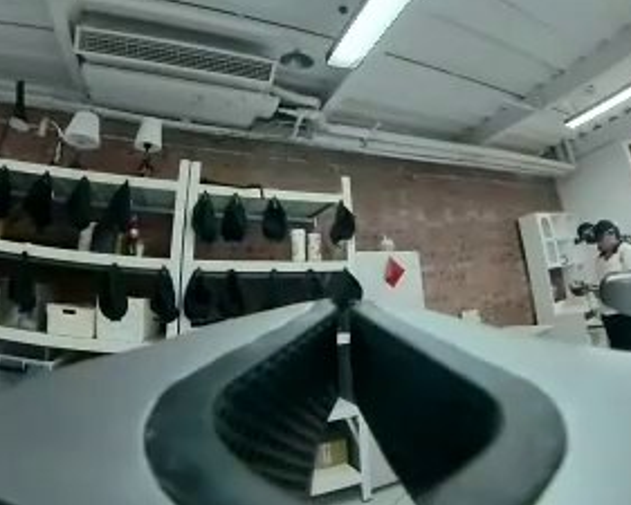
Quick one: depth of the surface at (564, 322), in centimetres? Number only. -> 348.1
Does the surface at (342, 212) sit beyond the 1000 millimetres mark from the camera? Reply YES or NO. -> YES
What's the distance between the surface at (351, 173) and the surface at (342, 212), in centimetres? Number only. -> 104.8
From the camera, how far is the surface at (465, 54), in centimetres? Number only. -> 213.4
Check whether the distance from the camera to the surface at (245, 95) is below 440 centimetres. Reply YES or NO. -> YES
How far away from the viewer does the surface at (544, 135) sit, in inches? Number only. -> 138.6
